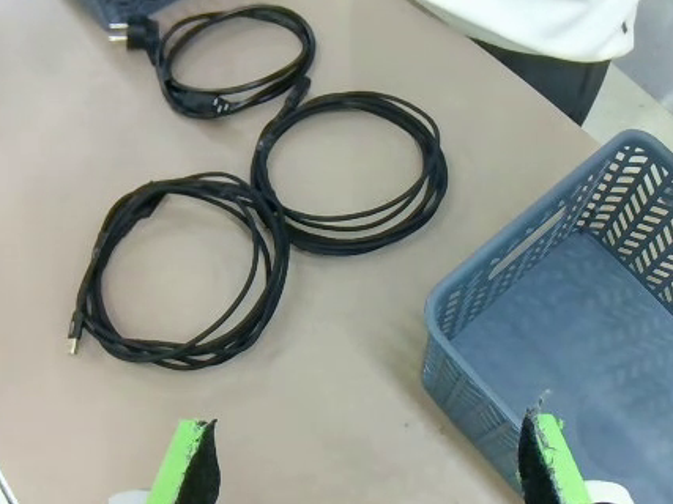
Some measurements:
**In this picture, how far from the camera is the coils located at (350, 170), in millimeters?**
493 mm

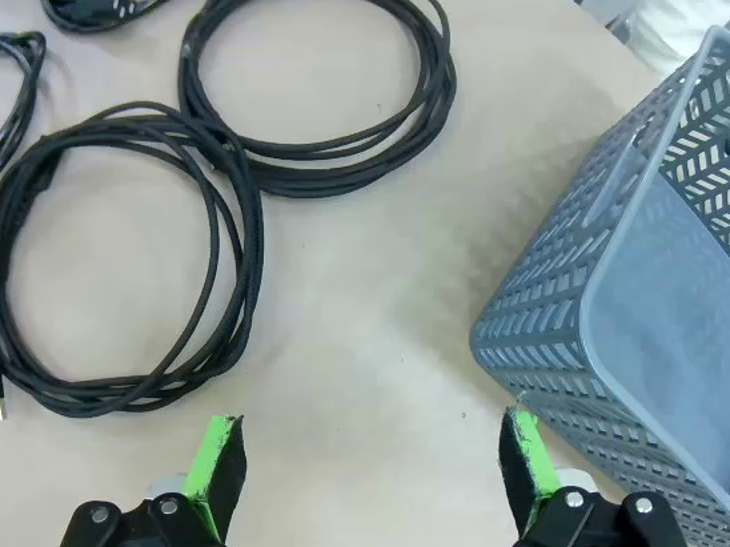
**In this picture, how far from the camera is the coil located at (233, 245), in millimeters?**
240 mm

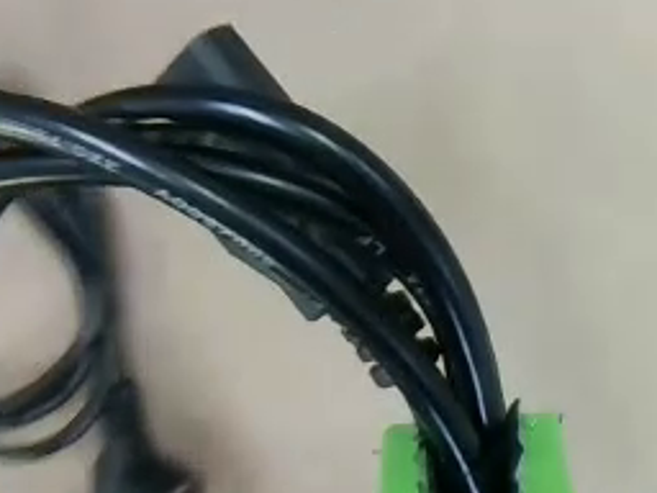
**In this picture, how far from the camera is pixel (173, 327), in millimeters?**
325 mm

